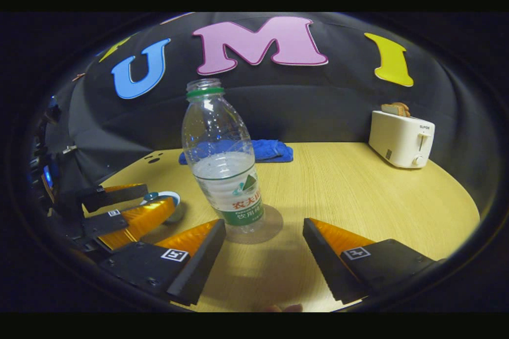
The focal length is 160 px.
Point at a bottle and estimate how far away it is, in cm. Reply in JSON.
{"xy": [217, 145], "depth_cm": 14.1}
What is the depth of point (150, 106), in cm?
54.0
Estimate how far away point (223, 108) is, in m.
0.137
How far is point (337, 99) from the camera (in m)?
0.473
